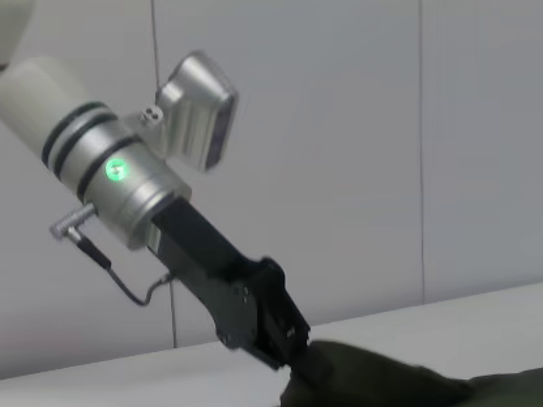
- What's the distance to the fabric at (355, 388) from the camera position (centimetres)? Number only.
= 60.8
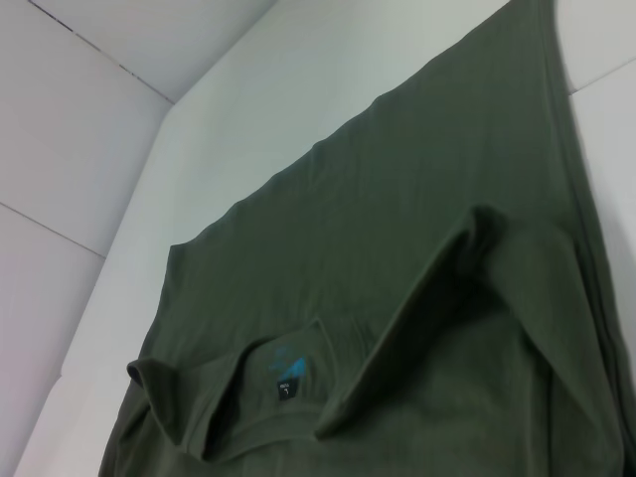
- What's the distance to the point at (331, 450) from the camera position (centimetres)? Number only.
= 36.6
